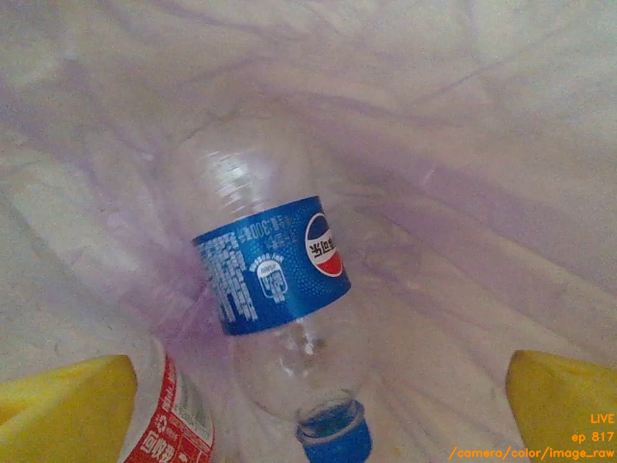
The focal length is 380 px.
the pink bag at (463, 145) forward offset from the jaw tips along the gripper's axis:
15.1 centimetres
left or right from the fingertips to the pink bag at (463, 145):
Right
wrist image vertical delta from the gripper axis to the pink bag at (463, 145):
Up by 2.3 centimetres
